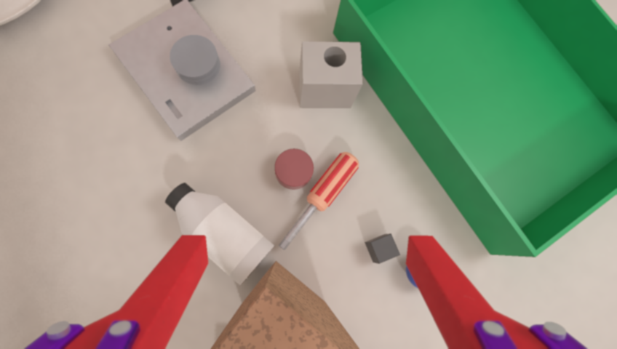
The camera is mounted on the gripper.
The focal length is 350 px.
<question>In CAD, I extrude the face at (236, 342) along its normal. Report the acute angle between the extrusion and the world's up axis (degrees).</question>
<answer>0°.</answer>
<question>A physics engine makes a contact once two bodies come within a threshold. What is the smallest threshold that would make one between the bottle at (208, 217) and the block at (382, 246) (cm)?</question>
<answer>10.4 cm.</answer>
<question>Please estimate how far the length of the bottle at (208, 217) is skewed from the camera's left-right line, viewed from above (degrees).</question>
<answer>40°.</answer>
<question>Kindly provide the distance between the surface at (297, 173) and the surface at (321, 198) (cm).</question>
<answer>3.9 cm.</answer>
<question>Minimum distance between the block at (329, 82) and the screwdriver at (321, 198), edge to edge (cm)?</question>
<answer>6.1 cm.</answer>
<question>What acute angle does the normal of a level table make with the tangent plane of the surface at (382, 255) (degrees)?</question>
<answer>90°.</answer>
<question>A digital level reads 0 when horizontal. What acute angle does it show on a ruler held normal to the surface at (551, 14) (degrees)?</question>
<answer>0°.</answer>
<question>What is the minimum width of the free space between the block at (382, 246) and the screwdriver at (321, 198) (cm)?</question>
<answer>5.8 cm.</answer>
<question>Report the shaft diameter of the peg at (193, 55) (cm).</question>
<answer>5.3 cm.</answer>
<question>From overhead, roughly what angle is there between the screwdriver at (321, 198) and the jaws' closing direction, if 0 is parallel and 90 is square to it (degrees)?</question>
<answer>52°.</answer>
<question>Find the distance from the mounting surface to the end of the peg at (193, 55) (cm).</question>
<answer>2.0 cm.</answer>
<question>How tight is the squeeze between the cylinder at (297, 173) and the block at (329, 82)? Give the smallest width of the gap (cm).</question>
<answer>5.9 cm.</answer>
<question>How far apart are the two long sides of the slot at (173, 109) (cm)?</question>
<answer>0.7 cm.</answer>
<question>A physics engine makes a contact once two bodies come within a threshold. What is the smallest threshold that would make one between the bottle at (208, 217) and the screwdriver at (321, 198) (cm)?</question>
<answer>0.6 cm.</answer>
